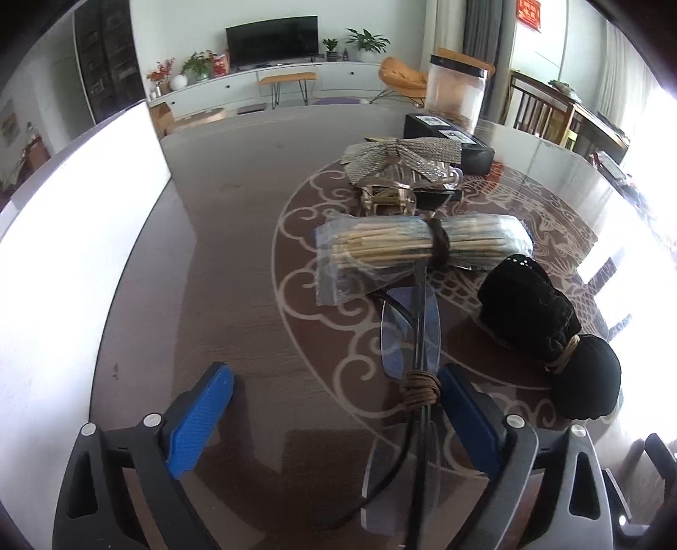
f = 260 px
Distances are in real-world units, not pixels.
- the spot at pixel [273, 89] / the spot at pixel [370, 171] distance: 255 cm.
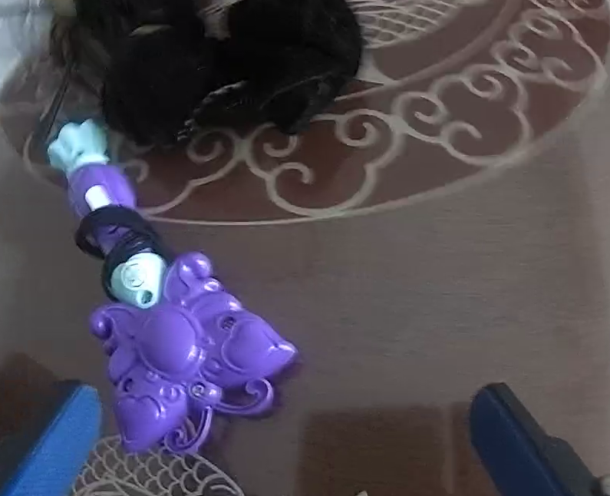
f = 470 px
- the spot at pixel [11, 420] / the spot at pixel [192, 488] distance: 8 cm.
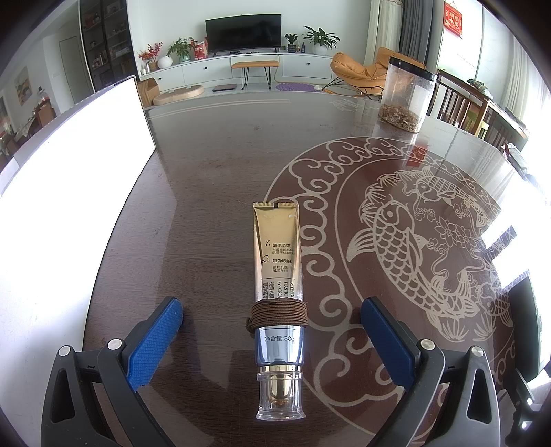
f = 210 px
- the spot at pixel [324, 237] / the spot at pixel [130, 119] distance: 21 cm.
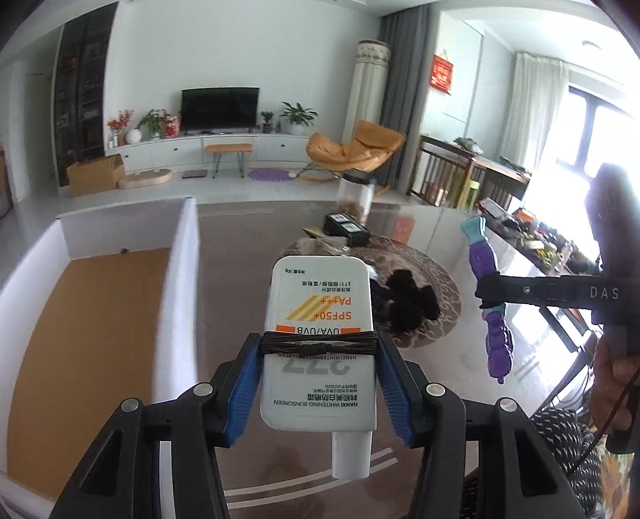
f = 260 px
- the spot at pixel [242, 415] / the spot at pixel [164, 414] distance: 3 cm.
